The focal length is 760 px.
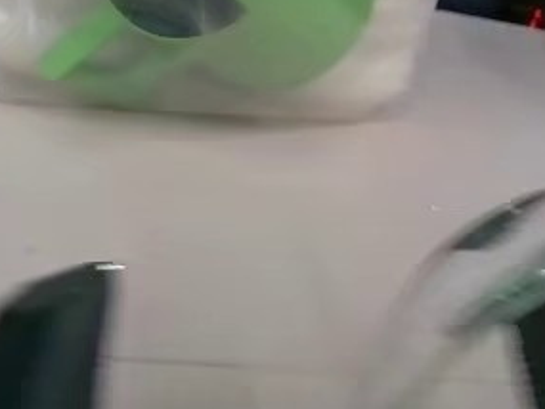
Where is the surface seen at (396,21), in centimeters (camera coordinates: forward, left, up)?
(28.1, -4.5, 6.6)

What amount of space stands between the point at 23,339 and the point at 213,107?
0.637 ft

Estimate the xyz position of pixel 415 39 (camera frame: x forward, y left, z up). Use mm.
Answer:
(292, -54, 62)

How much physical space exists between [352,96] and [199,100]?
0.065m

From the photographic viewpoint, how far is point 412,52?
0.966 ft

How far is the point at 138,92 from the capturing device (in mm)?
250

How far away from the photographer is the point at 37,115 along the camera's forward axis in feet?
0.786

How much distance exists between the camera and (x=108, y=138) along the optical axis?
0.239 m

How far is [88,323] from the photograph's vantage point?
0.089 metres

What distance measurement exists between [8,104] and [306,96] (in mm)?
105

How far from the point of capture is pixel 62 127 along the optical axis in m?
0.237

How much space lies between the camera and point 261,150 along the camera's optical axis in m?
0.258

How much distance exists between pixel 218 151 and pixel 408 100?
4.70 inches

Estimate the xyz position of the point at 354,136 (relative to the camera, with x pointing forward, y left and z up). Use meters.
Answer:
(0.288, -0.031, 0.025)

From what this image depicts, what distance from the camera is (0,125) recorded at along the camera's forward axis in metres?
0.229

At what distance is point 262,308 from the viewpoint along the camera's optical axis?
0.182m
